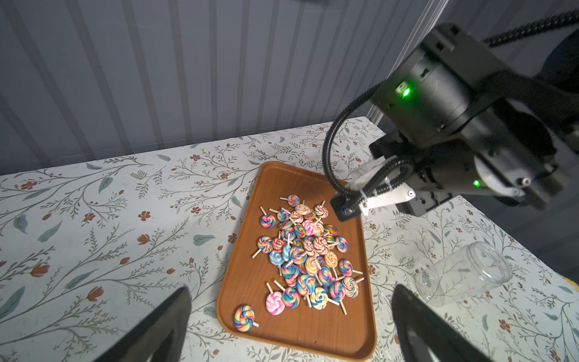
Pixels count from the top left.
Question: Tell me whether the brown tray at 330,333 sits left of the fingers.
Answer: no

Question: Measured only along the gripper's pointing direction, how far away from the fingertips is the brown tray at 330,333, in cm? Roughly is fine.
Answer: About 10 cm, forward only.

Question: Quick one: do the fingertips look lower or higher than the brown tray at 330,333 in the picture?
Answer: In the picture, the fingertips appear higher than the brown tray at 330,333.

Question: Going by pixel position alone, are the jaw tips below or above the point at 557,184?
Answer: The jaw tips appear below the point at 557,184 in the image.

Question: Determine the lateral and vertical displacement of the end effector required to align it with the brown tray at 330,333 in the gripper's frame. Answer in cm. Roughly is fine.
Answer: The gripper should go 6 cm to the right and 21 cm down.

